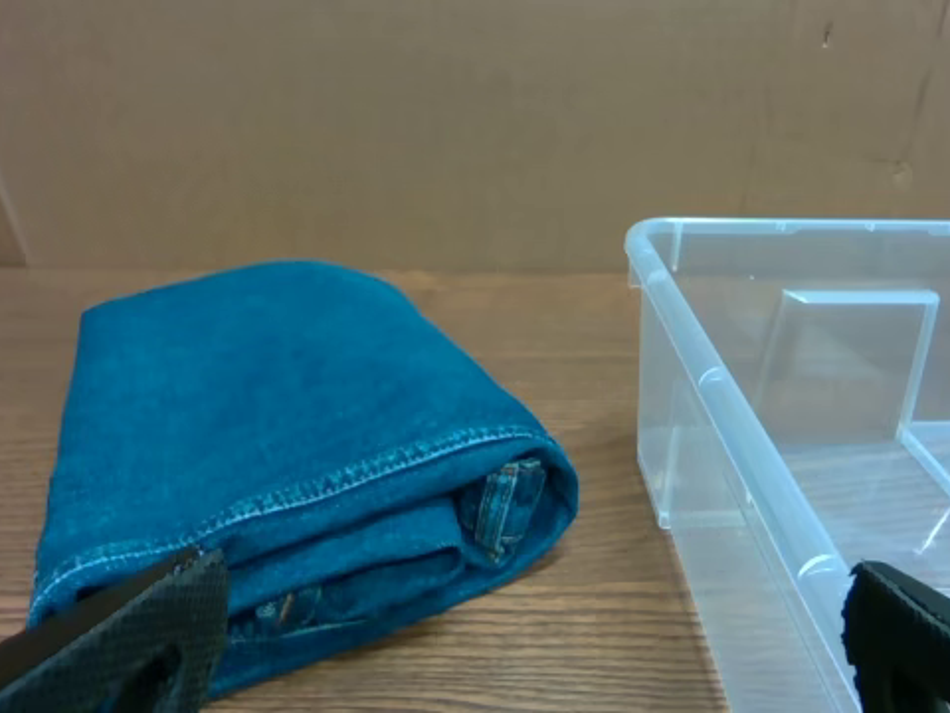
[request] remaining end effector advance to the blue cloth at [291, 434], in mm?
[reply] 179
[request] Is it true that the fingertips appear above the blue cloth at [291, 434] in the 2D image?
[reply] no
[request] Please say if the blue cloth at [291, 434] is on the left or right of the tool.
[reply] left
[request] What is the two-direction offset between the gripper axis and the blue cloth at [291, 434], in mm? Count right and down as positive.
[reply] -112, 90
